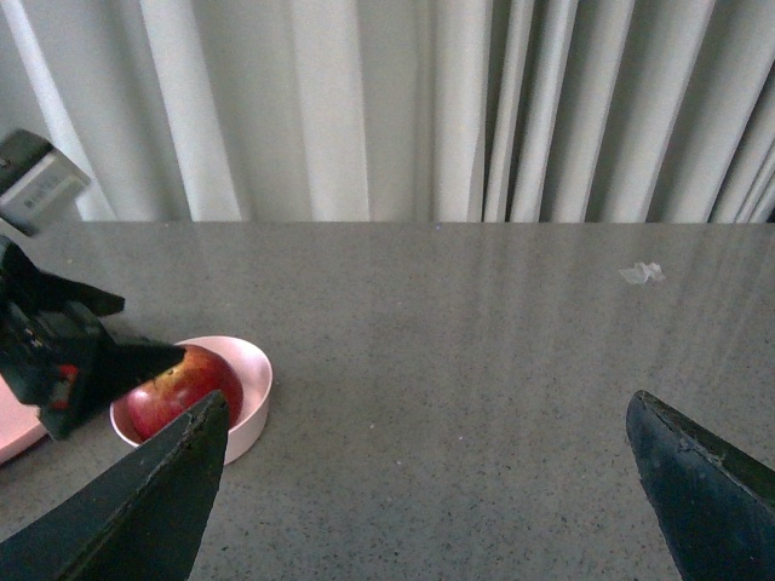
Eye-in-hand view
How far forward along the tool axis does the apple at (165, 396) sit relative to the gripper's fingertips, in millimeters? Roughly 172 millimeters
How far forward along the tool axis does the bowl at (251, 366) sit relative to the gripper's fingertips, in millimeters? Roughly 247 millimeters
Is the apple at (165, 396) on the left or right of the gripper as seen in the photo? Left
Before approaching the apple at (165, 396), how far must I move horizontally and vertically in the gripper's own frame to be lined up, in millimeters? Left by 160 millimeters and down by 153 millimeters
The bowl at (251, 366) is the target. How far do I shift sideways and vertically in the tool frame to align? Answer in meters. Left by 0.124 meters and down by 0.185 meters
